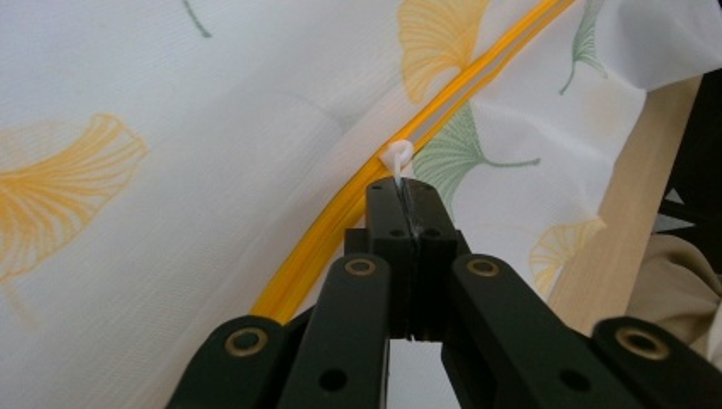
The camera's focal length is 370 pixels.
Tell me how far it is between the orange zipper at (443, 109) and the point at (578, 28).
Approximately 13.8 centimeters.
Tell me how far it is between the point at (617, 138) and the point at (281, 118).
Approximately 21.7 centimeters.
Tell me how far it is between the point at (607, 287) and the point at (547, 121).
Approximately 10.9 centimeters.
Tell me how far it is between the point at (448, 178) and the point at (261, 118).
Approximately 8.5 centimeters.
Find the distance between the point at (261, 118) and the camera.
Roughly 11.5 centimeters.
